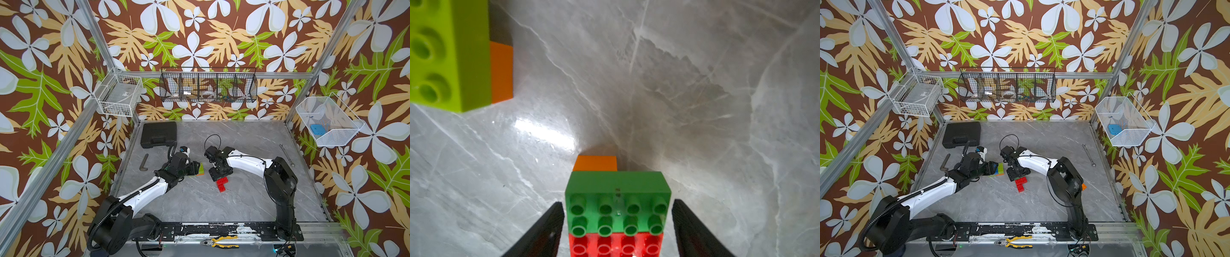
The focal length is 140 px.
The separation between the fingertips and the dark green brick at column 617, row 189 measures 1.9 cm.
